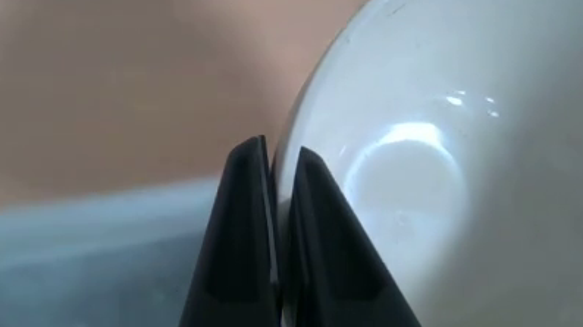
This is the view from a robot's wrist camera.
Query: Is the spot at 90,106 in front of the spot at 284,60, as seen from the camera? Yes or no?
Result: yes
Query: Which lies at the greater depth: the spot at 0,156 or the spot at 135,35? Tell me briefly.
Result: The spot at 135,35 is the farther one.
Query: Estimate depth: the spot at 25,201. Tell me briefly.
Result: Looks like 23.2 centimetres.
